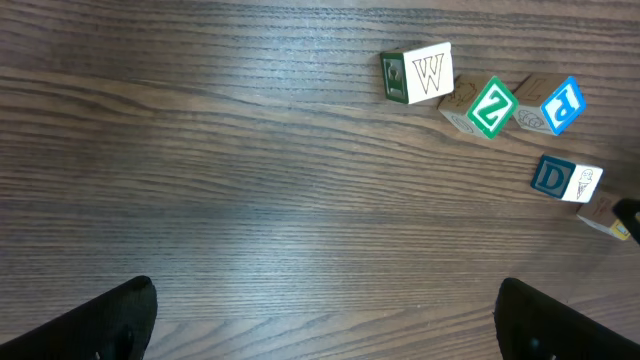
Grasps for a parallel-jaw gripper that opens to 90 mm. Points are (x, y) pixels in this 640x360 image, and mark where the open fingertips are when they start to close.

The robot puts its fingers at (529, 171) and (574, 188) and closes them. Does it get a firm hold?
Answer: Yes

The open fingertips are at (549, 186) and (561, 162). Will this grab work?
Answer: No

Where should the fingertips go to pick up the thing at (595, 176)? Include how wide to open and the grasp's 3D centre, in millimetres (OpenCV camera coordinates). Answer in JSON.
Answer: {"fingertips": [[542, 207], [569, 139]], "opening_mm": 60, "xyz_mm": [197, -5, 270]}

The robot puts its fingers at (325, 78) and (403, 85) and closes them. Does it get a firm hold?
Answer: No

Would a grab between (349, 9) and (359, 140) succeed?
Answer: No

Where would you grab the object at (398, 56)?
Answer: [[407, 122], [414, 18]]

